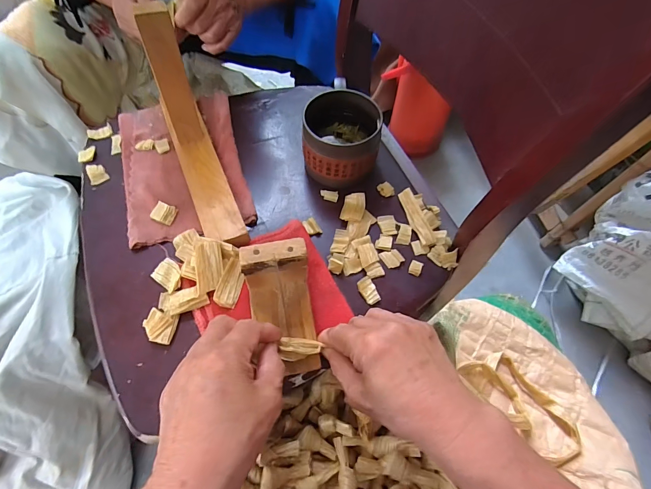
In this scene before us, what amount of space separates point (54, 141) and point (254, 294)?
568 mm

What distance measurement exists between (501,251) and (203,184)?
0.76m

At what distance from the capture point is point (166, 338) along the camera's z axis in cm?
34.2

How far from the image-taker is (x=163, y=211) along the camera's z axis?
0.41 meters

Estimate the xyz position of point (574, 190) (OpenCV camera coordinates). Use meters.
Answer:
(0.519, -0.113, 0.712)

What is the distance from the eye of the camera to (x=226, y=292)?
14.15 inches

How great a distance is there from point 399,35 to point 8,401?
72.8cm

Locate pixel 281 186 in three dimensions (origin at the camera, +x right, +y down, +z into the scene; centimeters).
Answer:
(-5.7, -7.6, 44.4)

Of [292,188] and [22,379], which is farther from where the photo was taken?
[22,379]

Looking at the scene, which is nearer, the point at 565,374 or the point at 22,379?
the point at 22,379

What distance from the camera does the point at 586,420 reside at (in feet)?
2.00

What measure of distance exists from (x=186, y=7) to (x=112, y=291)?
36.6cm

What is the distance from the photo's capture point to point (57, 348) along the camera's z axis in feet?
1.64

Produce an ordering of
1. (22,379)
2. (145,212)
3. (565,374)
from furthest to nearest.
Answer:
(565,374) > (22,379) > (145,212)

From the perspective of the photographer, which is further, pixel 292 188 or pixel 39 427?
pixel 39 427

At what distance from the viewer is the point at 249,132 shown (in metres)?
0.48

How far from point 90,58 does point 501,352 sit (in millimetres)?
933

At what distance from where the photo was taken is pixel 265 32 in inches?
24.57

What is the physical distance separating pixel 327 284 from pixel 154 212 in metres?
0.23

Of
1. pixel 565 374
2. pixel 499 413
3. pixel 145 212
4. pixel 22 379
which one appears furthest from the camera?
pixel 565 374

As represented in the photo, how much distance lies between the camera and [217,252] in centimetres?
36.5

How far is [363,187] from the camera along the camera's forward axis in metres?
0.45

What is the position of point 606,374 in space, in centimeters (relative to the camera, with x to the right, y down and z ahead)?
(63.2, 29.3, 76.8)
